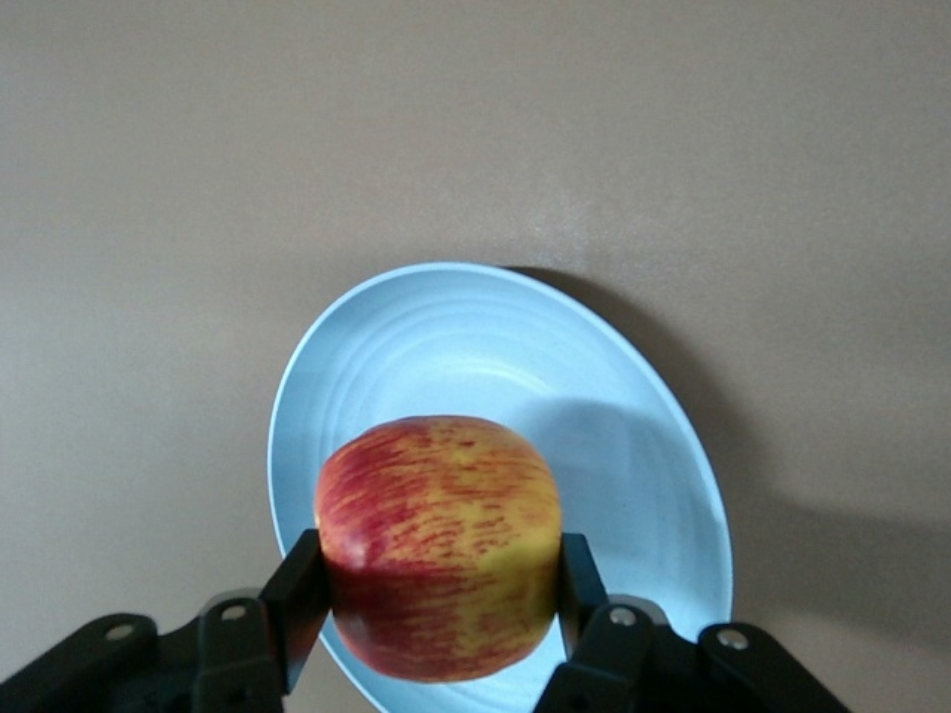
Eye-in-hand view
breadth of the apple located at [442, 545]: 2.2 in
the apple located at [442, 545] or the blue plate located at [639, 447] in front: The apple
